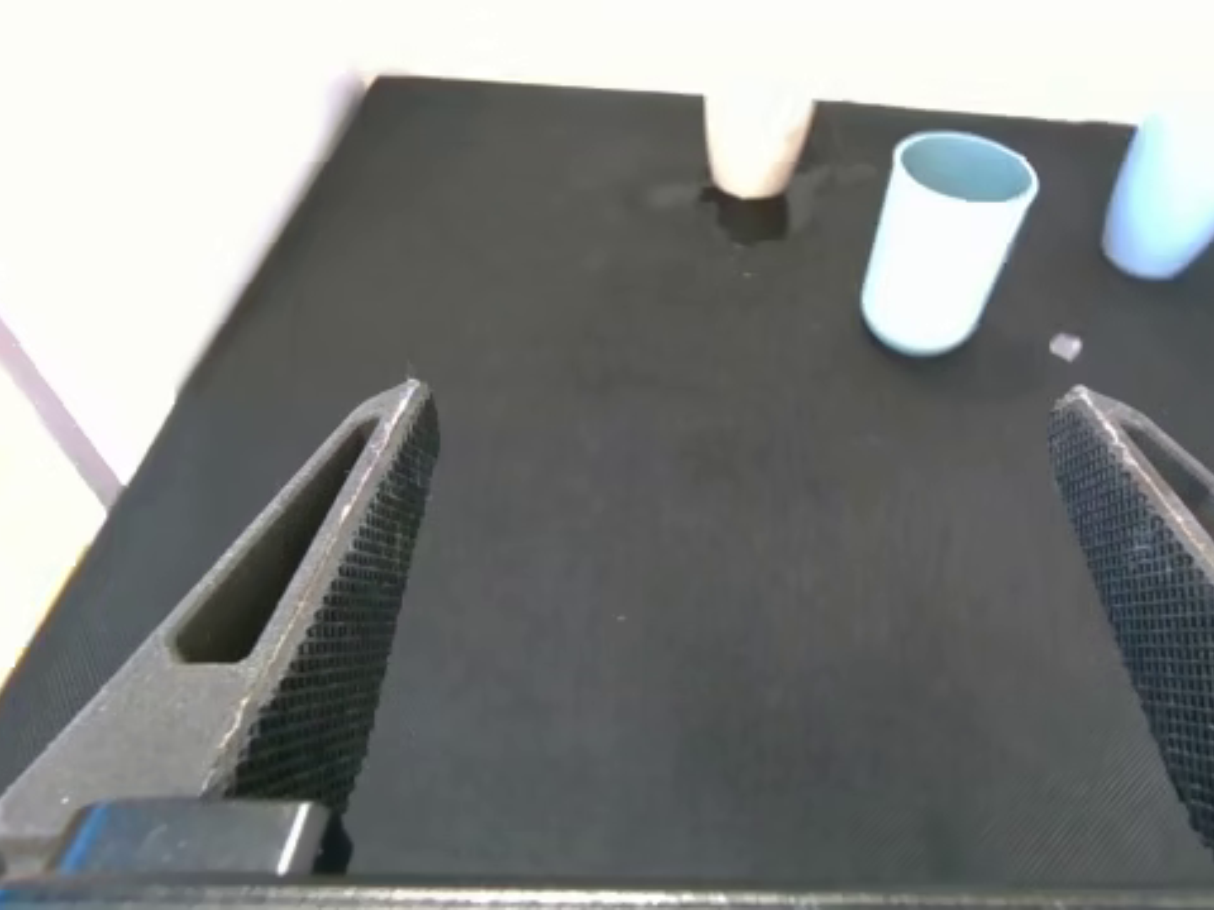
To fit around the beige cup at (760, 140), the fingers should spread 0.065m.
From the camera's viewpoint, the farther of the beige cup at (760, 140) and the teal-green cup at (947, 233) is the beige cup.
